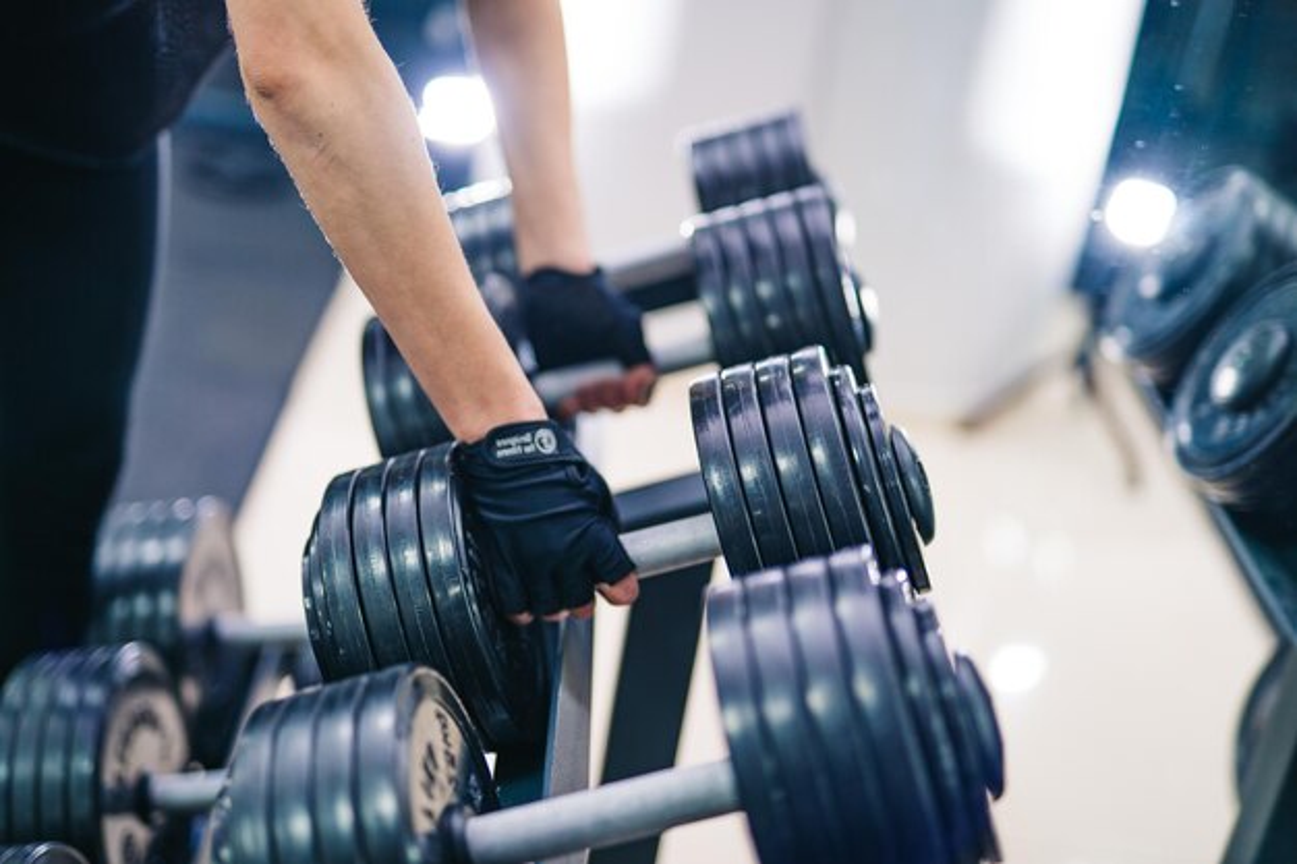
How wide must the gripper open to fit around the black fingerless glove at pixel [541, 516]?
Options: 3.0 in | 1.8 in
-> 3.0 in
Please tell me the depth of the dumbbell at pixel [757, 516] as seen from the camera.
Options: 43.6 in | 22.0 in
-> 43.6 in
